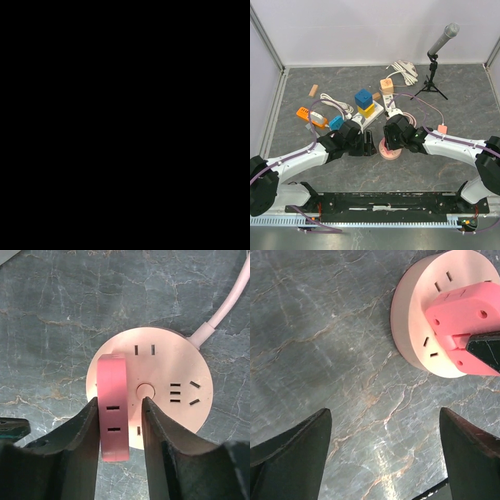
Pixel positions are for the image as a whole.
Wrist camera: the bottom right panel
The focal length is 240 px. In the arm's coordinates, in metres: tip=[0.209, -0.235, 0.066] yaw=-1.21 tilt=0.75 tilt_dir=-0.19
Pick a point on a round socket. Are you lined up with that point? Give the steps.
Round socket: pixel (412, 311)
Where the gripper would land, going straight down: (353, 389)
Gap right in the image ≈ 0.036 m
Gap up in the image ≈ 0.061 m
Image right, in the arm's axes = (cos(yaw), sin(yaw)) = (cos(-1.21), sin(-1.21)) = (0.353, -0.936)
Image up, in the arm's axes = (-sin(yaw), cos(yaw)) = (0.936, 0.353)
Move = gap right · image right + gap up · image up = 0.036 · (0.353, -0.936) + 0.061 · (0.936, 0.353) = (0.070, -0.012) m
Goal = tip + move = (0.209, -0.235) + (0.070, -0.012) = (0.279, -0.247) m
Length of the move = √(0.070² + (-0.012)²) = 0.071 m
Lined up (within 0.02 m)? 0.071 ≥ 0.02, so no
